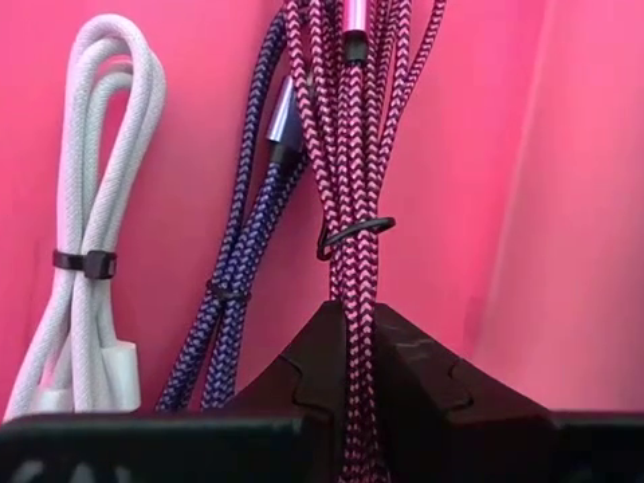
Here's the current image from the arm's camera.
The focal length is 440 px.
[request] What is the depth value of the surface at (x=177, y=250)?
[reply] 12.2 centimetres from the camera.
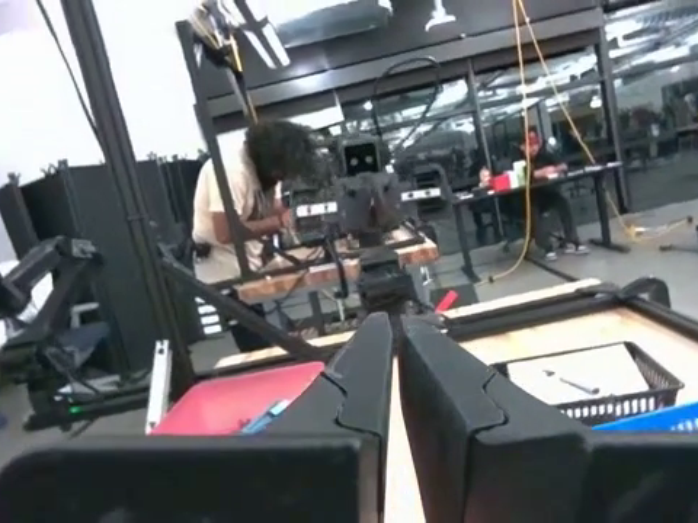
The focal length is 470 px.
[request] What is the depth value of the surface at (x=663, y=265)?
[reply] 357.2 centimetres from the camera.
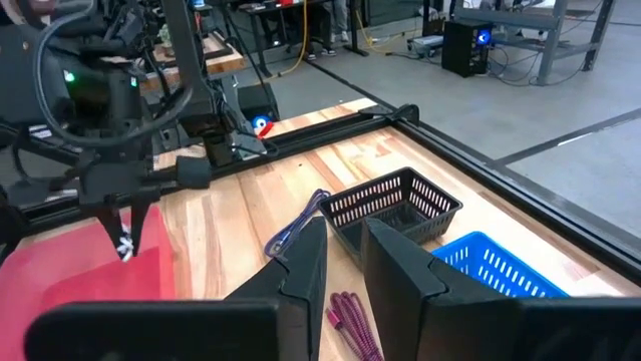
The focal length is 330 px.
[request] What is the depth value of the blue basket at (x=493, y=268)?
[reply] 34.8 centimetres from the camera.
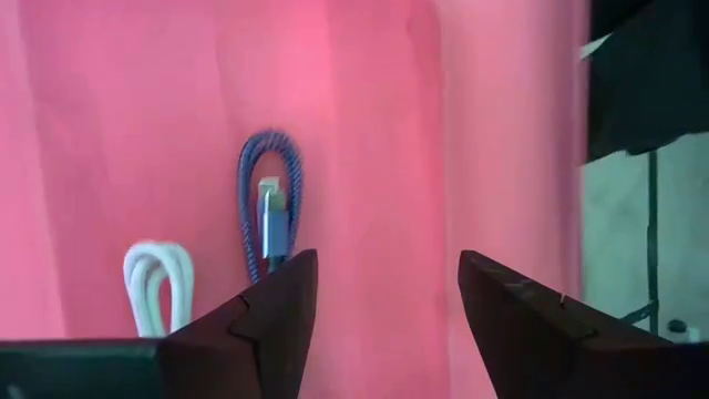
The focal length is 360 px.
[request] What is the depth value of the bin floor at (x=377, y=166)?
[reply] 17.1 centimetres from the camera.
